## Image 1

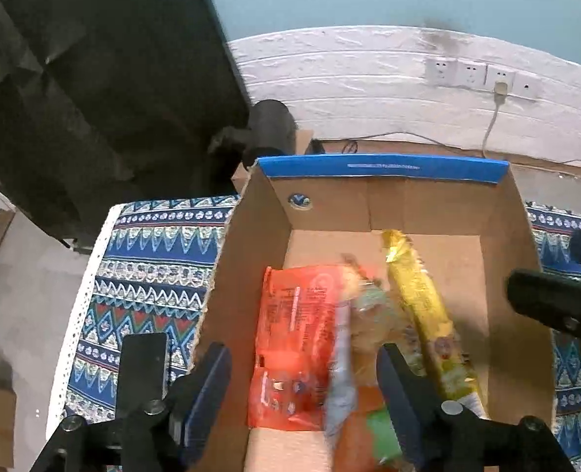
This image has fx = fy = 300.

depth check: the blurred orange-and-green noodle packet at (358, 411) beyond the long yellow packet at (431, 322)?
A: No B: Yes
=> A: No
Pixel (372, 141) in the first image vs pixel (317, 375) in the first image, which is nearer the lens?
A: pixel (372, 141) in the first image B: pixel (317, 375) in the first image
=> B: pixel (317, 375) in the first image
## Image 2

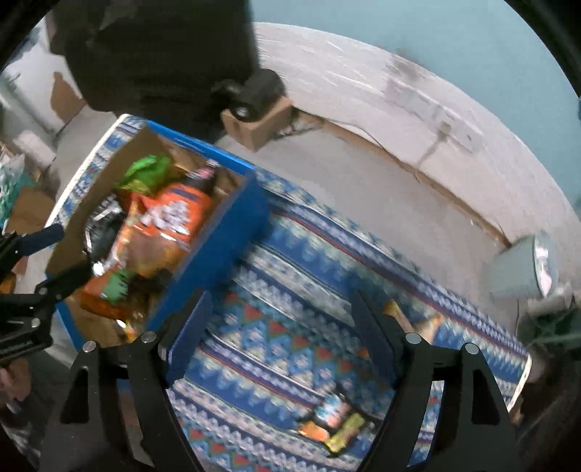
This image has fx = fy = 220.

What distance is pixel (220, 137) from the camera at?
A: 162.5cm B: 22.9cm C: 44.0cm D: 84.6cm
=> D: 84.6cm
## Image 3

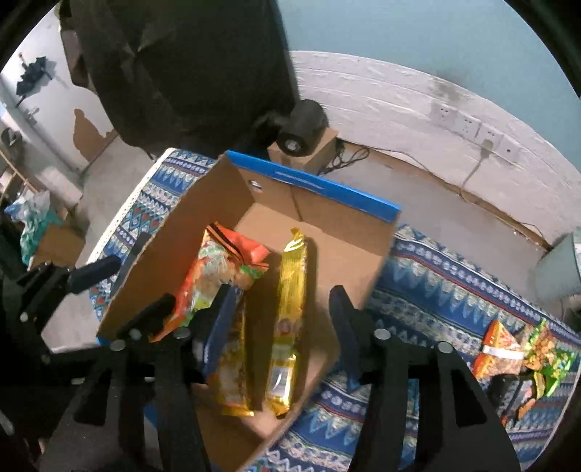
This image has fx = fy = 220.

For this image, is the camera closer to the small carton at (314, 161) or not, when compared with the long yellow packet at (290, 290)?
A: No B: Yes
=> A: No
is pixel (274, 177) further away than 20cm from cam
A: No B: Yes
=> B: Yes
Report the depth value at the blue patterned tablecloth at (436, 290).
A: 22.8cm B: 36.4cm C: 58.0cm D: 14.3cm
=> A: 22.8cm
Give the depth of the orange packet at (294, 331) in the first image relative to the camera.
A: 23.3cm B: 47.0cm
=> A: 23.3cm
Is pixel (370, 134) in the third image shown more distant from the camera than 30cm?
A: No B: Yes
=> B: Yes
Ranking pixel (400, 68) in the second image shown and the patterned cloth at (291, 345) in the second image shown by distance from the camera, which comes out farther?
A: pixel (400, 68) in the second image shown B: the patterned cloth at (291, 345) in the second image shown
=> A: pixel (400, 68) in the second image shown
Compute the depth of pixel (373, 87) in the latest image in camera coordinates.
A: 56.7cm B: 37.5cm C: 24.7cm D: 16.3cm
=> A: 56.7cm
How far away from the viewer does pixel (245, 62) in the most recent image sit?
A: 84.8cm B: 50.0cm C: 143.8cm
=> B: 50.0cm
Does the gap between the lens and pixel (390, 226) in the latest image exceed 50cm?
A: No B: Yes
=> A: No
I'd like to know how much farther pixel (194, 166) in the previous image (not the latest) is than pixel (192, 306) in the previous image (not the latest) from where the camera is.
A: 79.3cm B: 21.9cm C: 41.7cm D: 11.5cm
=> B: 21.9cm
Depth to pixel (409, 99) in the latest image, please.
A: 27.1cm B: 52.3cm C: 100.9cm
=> B: 52.3cm
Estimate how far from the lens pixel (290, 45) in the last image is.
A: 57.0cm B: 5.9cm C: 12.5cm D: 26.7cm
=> A: 57.0cm
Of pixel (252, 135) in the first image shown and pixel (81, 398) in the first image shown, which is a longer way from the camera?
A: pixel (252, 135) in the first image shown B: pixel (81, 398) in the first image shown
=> A: pixel (252, 135) in the first image shown
